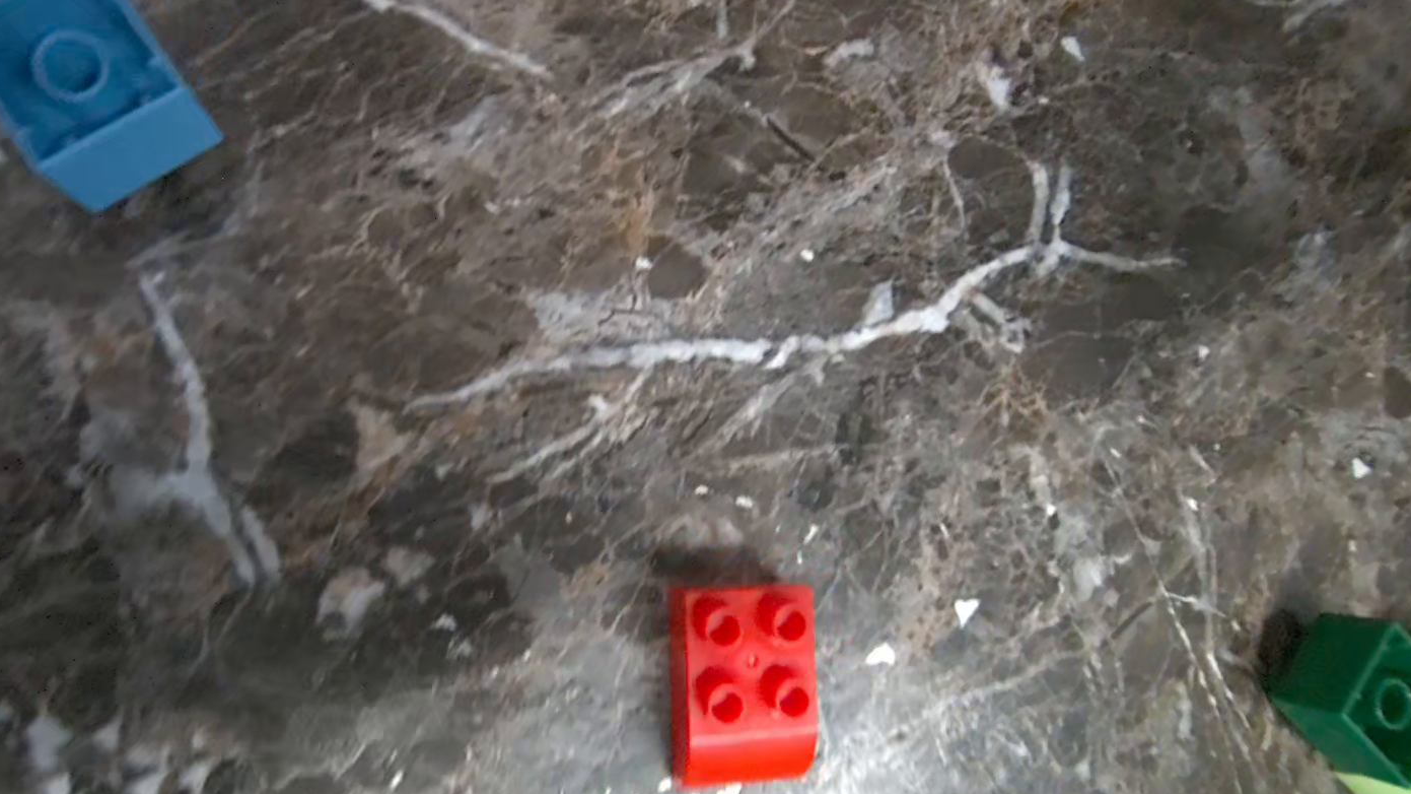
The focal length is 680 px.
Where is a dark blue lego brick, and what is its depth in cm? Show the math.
Pixel: (70, 69)
Edges: (8, 131), (150, 32)
Apparent span = √((150 - 8)² + (131 - 32)²) = 173 px
Physical span ≈ 3.2 cm
Distance from the camera = focal length · physical span / apparent span = 680 · 3.2 / 173 = 12.6 cm
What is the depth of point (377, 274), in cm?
16.6
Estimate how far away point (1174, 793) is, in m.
0.202
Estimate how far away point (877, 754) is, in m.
0.185
